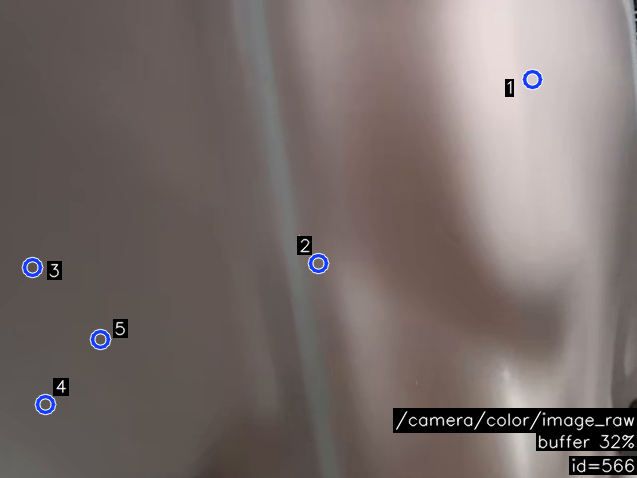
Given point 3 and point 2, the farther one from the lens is point 3.
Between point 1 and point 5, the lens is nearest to point 1.
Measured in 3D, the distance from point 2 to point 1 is 0.042 m.
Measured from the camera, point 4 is 0.127 m away.
